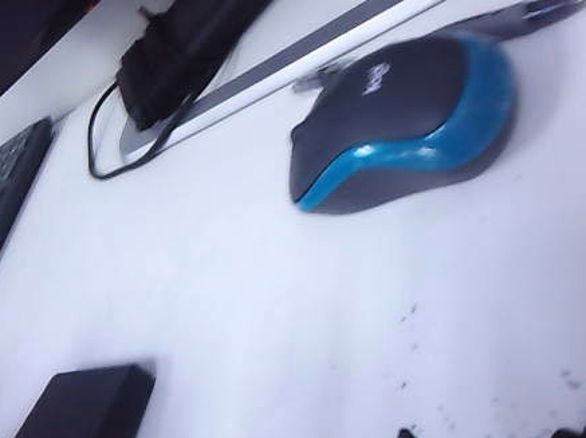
the blue-black mouse width estimate: 2.0 inches
physical length of the blue-black mouse: 3.4 inches
sensor-to-blue-black mouse distance: 7.7 inches
